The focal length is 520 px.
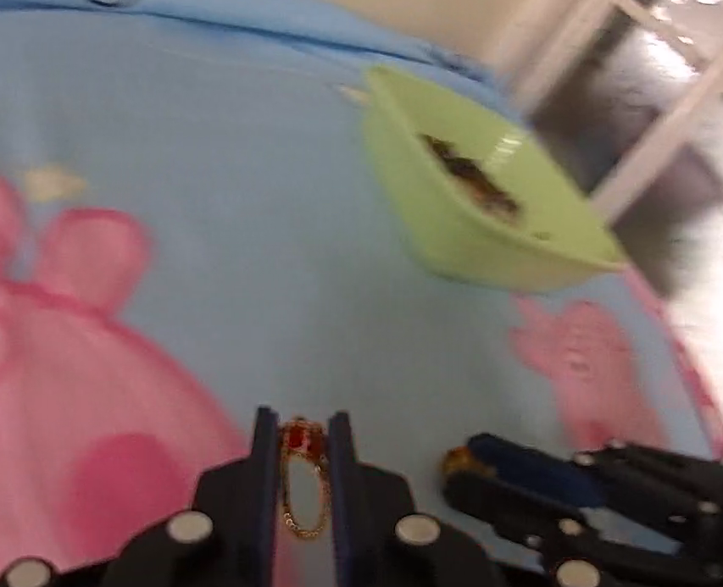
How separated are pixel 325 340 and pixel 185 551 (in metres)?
0.15

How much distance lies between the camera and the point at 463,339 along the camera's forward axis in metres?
0.27

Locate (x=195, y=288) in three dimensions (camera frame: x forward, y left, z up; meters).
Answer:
(0.194, 0.063, 0.002)

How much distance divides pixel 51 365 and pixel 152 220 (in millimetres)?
84

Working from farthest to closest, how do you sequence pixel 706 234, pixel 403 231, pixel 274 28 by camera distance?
1. pixel 706 234
2. pixel 274 28
3. pixel 403 231

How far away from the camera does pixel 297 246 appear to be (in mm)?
244

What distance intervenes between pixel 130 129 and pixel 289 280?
0.12 m

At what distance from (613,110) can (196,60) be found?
56.2cm

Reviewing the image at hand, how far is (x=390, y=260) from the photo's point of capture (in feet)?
0.91

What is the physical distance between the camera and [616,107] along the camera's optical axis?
0.62m

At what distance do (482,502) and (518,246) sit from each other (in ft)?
0.45

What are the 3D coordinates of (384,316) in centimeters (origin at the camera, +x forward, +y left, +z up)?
(24.3, -1.1, -1.1)

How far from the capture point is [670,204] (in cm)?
57.5

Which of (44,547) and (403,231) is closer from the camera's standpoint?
(44,547)

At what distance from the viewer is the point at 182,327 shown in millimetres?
179

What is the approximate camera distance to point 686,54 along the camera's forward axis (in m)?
0.54

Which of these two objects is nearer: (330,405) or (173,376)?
(173,376)

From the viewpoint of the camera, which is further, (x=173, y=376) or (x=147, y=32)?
(x=147, y=32)

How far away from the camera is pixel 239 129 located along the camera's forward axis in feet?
0.94

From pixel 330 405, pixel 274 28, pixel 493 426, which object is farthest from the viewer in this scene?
pixel 274 28

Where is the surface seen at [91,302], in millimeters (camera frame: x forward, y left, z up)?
(163, 92, -3)

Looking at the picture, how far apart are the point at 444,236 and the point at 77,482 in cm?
20.7

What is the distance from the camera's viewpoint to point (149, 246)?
0.19 metres
